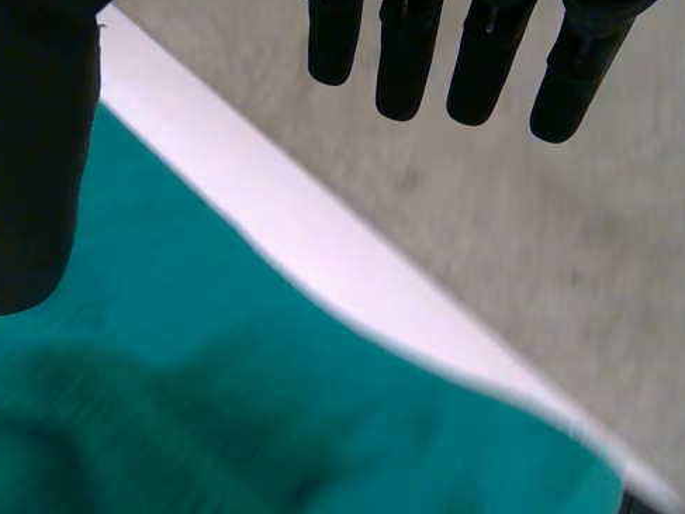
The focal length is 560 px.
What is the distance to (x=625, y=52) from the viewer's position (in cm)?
53.1

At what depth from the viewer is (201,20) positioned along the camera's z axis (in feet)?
2.236

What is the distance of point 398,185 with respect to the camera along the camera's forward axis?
24.91 inches

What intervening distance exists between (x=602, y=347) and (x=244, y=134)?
453 mm

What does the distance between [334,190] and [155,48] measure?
287 mm

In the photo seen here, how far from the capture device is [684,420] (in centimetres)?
57.3

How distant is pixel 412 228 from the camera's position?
637 mm

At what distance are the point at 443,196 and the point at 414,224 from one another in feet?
0.150

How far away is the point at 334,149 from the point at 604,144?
0.928ft

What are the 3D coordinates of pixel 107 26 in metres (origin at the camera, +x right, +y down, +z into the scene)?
(-0.273, -0.268, 0.635)

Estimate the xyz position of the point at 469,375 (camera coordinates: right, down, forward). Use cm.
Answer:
(11.3, 10.6, 49.8)

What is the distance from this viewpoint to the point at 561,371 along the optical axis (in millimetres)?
608

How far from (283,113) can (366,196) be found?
0.467 feet

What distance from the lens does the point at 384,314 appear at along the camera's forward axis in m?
0.485

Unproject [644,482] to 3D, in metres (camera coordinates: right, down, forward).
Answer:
(0.309, 0.231, 0.572)

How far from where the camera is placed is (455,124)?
59.8 centimetres

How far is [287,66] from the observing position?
0.653 metres

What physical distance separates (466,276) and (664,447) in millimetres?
268

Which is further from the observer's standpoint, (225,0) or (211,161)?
(225,0)
